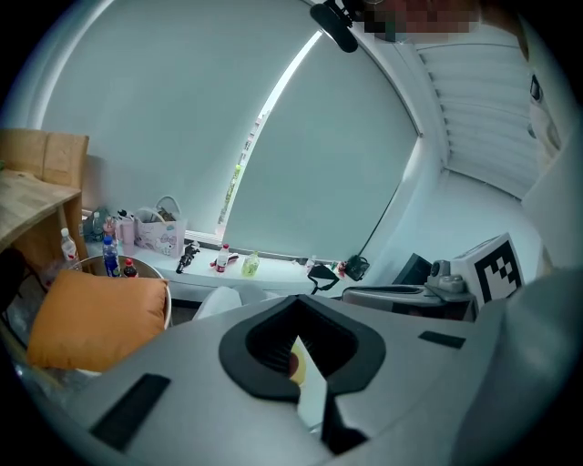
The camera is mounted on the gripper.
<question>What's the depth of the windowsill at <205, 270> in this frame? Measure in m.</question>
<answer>~0.782 m</answer>
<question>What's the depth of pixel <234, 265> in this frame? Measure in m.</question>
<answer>~0.962 m</answer>
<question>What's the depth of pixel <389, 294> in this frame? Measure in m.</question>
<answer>~0.102 m</answer>
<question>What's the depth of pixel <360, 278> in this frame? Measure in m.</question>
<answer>~1.653 m</answer>
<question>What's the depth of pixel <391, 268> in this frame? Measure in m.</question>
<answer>~2.211 m</answer>
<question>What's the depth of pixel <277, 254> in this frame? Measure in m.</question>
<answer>~1.163 m</answer>
